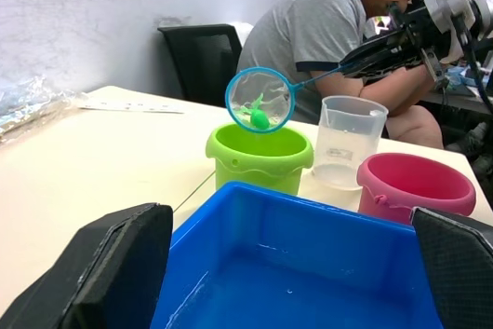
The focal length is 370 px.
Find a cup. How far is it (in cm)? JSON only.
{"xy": [353, 120], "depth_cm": 48.2}
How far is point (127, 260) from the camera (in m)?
0.069
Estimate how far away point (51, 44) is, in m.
0.717
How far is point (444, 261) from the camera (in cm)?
8.4
